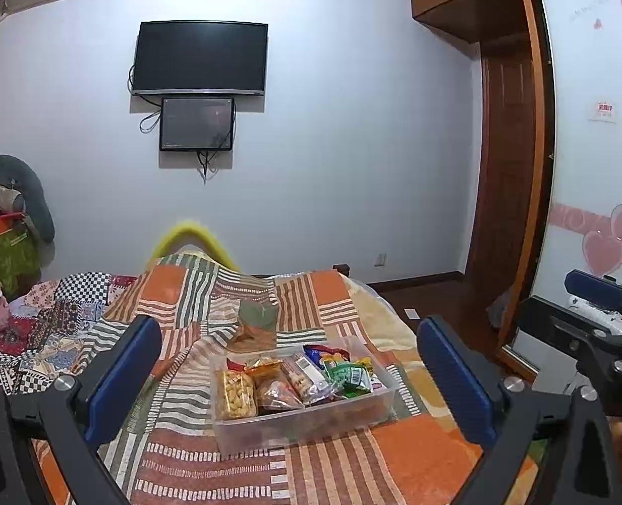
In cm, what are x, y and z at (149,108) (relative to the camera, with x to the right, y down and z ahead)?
(-87.9, -77.5, 139.1)

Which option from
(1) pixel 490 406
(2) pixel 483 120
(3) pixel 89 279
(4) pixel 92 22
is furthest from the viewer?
(2) pixel 483 120

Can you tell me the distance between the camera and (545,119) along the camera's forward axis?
1.000 metres

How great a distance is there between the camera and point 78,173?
1347 mm

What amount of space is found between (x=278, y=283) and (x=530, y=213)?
1172 mm

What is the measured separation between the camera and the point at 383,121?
73.74 inches

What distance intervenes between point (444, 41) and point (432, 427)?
2.520 meters

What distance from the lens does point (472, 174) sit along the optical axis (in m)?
2.242

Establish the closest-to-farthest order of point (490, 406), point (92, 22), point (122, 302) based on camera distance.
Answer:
point (490, 406) < point (122, 302) < point (92, 22)

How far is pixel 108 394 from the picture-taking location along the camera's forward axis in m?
0.068

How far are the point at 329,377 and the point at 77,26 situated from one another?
210.5 centimetres

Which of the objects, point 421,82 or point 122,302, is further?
point 421,82

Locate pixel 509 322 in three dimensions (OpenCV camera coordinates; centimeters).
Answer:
(101.4, 37.0, 131.9)

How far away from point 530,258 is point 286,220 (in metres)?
1.385

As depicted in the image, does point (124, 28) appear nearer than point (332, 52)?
Yes

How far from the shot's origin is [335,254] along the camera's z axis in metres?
2.061

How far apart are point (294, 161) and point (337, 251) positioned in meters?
0.664

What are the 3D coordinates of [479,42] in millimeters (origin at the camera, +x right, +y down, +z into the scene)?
(1447, -1691, 1853)

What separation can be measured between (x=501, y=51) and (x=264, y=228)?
2253 mm

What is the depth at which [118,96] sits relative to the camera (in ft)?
4.276

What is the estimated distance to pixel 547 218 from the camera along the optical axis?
1127 mm

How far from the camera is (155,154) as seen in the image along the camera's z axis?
148.7cm
